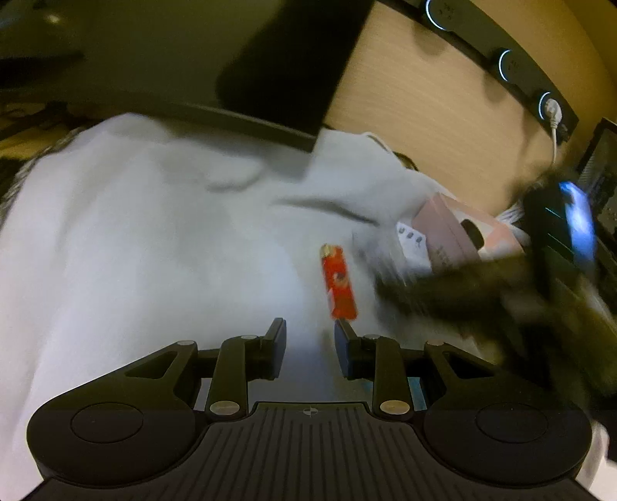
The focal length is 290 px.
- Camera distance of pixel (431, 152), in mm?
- about 444mm
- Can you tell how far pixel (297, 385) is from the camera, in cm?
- about 17.9cm
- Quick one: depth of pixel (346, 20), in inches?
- about 7.8in
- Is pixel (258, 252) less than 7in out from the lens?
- no
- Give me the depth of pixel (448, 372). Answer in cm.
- about 7.2cm
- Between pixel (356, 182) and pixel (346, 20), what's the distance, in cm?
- about 19.4cm
